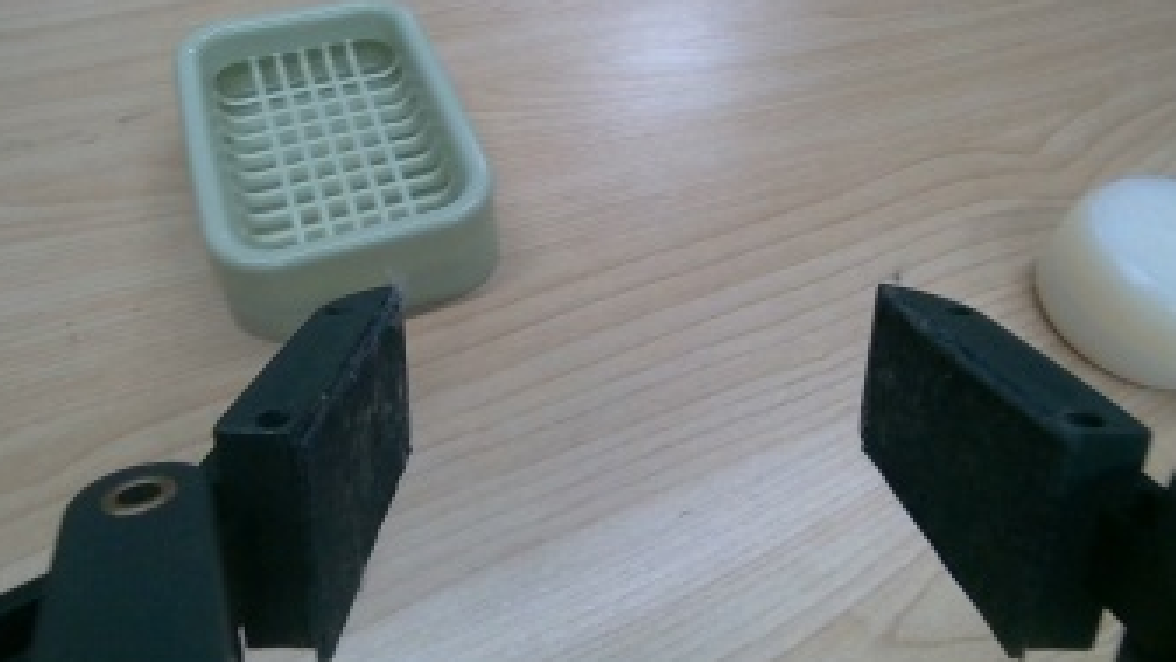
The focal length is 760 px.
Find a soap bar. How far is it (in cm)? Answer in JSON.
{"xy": [1163, 281], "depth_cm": 21.8}
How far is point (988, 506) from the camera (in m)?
0.077
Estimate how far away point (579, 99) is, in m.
0.308
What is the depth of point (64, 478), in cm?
20.1
